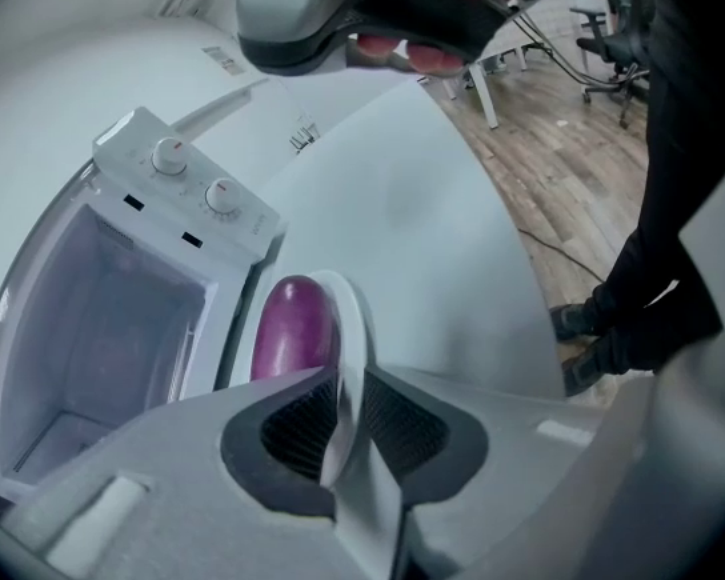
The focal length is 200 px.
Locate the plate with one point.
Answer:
(345, 323)

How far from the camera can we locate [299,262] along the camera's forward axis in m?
0.216

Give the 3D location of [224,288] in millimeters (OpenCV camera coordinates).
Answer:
(-167, 1, 216)

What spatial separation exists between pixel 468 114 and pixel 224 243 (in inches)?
84.95

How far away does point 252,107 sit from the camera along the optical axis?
1.604 metres

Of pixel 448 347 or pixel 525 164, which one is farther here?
pixel 525 164

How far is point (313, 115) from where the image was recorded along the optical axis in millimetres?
2415

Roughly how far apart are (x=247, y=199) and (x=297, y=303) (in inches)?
7.47

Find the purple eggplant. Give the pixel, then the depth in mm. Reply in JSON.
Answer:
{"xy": [289, 328], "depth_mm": 122}

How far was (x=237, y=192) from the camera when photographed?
19.7cm

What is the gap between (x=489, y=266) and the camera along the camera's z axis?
0.327 ft

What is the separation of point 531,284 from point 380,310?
0.087 m

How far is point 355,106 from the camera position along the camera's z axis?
2.315 meters

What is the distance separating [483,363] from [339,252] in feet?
0.462

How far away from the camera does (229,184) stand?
187mm

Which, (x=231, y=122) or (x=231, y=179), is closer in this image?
(x=231, y=179)

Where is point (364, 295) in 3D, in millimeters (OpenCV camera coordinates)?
(1, 4, 144)

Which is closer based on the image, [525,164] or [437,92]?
[525,164]

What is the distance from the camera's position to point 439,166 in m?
0.150
